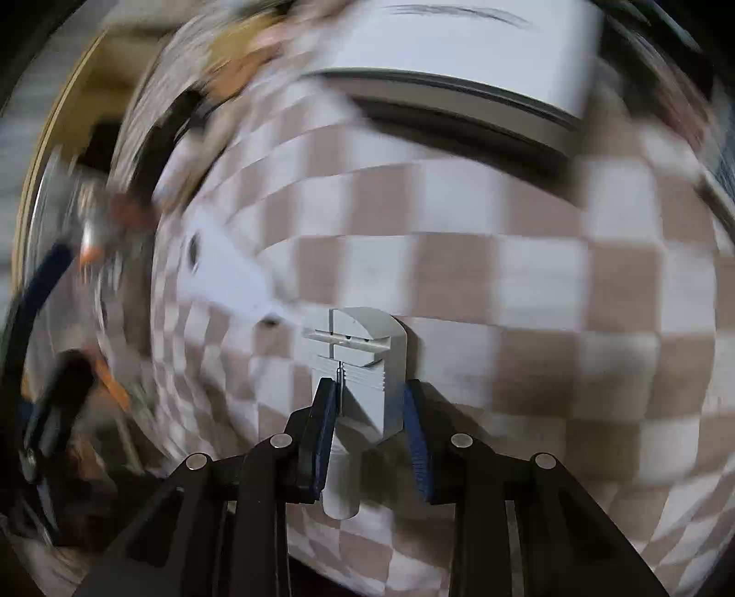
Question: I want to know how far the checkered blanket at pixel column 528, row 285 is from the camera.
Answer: 4.1 inches

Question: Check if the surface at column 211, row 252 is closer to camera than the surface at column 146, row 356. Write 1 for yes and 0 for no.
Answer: 1

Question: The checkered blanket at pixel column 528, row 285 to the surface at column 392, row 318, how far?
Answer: 2.5 inches

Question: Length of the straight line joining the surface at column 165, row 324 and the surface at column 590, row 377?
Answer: 15.4 inches

